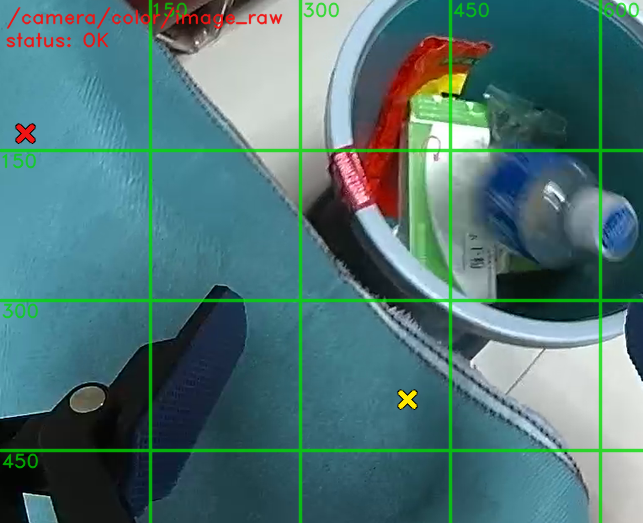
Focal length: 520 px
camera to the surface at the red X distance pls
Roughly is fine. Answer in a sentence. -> The surface at the red X appears at a camera distance of 16 cm.
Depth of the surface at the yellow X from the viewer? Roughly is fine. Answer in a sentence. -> The surface at the yellow X appears at a camera distance of 17 cm.
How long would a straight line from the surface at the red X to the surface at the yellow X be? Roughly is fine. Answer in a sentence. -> Between the surface at the red X and the surface at the yellow X, the distance is 16 cm.
